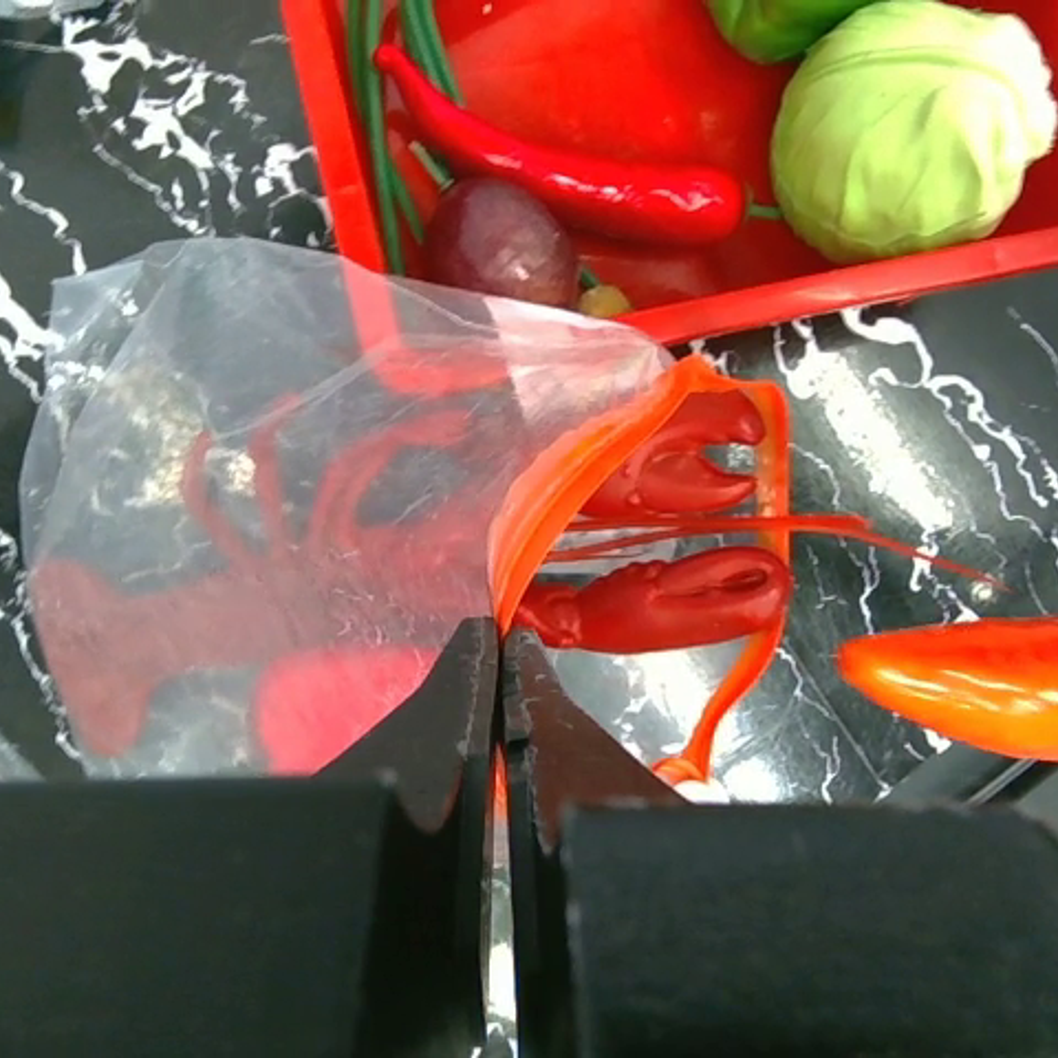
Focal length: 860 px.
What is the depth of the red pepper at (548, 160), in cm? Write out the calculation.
Real size ≈ 14.1 cm
Opposite edges: (406, 107), (734, 231)
Apparent size = √((734 - 406)² + (231 - 107)²) = 351 px
Distance = focal length · real size / apparent size = 860 · 14.1 / 351 = 34.5 cm
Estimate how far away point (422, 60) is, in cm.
34.0
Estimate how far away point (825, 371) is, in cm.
38.8
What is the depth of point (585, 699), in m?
0.381
